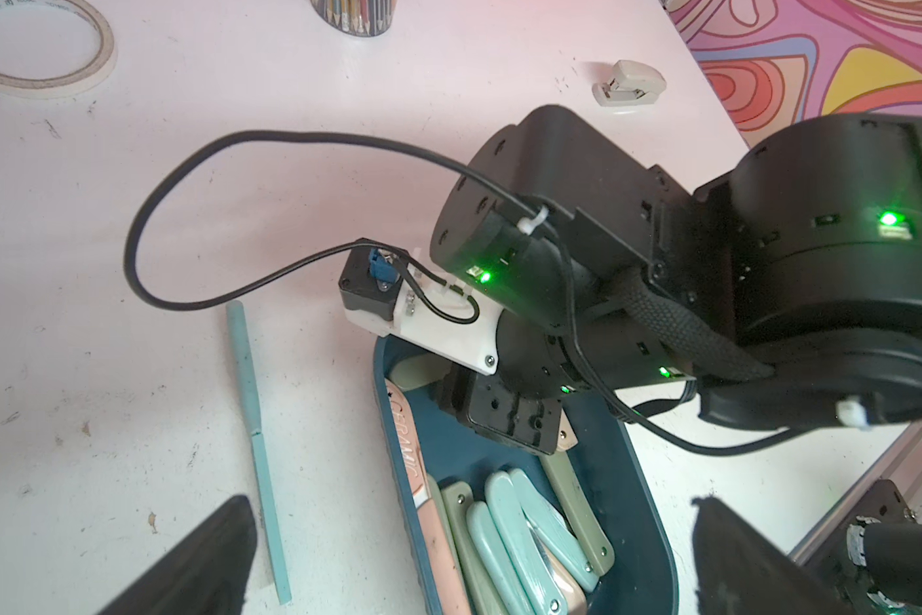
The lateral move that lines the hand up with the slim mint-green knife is 13.0 cm to the left.
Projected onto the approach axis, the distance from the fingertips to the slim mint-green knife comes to 13.4 cm.
